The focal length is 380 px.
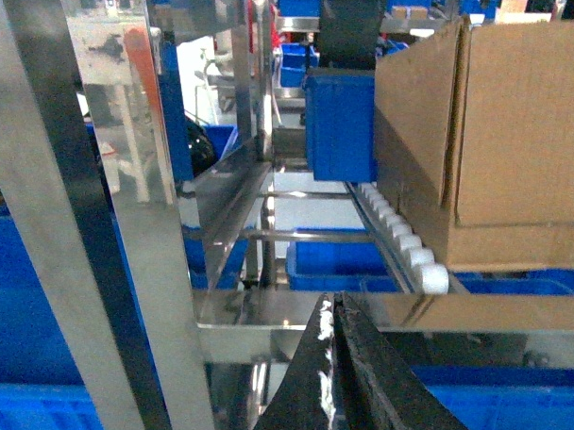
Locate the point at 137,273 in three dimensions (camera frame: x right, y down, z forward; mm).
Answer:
(-94, 37, 241)

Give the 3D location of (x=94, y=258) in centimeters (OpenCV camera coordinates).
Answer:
(-12.2, 2.8, 24.3)

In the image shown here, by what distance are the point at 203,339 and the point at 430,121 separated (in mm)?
267

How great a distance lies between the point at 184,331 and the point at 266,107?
2.283 feet

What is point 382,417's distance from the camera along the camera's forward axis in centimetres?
6.5

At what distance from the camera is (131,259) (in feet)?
0.768

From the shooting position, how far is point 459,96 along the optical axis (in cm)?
28.2

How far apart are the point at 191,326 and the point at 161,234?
0.074 meters

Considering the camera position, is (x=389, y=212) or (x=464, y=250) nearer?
(x=464, y=250)

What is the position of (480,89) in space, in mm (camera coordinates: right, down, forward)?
(144, -94, 277)

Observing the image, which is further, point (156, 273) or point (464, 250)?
point (464, 250)

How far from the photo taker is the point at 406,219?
1.487 feet

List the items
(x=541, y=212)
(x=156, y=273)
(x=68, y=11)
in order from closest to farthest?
1. (x=68, y=11)
2. (x=156, y=273)
3. (x=541, y=212)

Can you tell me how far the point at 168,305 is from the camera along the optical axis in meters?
0.249

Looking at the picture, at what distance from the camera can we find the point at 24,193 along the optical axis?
0.217 metres

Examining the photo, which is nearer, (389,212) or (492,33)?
(492,33)

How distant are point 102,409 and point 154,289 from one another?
0.129m

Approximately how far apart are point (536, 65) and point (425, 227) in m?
0.168

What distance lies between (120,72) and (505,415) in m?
0.576

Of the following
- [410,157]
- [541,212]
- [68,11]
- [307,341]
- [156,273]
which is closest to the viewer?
[307,341]

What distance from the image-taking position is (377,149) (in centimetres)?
60.1

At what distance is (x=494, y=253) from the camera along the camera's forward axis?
0.321 metres

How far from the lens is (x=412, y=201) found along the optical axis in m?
0.423
